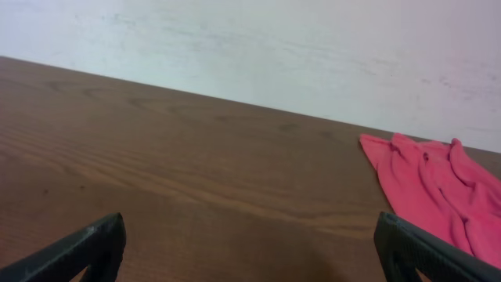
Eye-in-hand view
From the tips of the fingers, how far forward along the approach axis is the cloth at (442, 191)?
25.0 cm.
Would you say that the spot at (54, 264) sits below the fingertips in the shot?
Yes.
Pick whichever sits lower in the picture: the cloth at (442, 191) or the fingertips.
The fingertips.
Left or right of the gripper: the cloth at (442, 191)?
Right.
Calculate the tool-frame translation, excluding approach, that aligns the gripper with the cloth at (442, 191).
Right by 29.7 cm and down by 16.2 cm.
